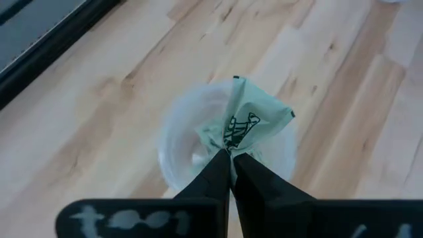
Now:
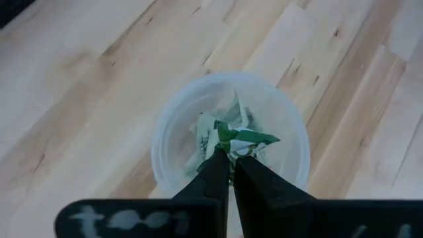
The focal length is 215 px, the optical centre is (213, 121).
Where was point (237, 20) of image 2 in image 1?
[237, 42]
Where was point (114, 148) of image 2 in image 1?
[132, 156]
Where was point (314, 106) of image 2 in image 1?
[314, 113]
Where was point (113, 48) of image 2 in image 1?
[133, 73]
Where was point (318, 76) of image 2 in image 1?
[316, 86]
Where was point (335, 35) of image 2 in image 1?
[330, 48]
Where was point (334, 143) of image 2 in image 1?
[336, 147]
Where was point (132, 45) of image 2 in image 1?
[148, 70]
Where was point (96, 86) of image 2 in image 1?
[118, 105]
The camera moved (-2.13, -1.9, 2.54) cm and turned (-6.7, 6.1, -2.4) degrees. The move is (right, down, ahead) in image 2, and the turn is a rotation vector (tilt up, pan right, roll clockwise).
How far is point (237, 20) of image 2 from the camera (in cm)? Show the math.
Match in image 1: (237, 42)
Lens distortion: small
Without the rotation = (237, 42) rotated by (6.7, -6.1, 2.4) degrees = (219, 13)
Shift in x = 219 − 237 = -18 px
Pixels from centre = 219 − 213 = 6 px
Depth = (focal length × move right − pixels from centre × move ahead) ÷ shift = (215 × (-2.13) − 6 × 2.54) ÷ (-18) = (-457.95 − 15.24) ÷ (-18) = -473.19 ÷ (-18) = 26.3 cm
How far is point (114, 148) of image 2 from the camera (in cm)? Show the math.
Match in image 1: (132, 156)
Lens distortion: small
Without the rotation = (132, 156) rotated by (6.7, -6.1, 2.4) degrees = (105, 128)
Shift in y = 128 − 148 = -20 px
Pixels from centre = 128 − 121 = 7 px
Depth = (focal length × move down − pixels from centre × move ahead) ÷ shift = (215 × (-1.9) − 7 × 2.54) ÷ (-20) = (-408.5 − 17.78) ÷ (-20) = -426.28 ÷ (-20) = 21.3 cm
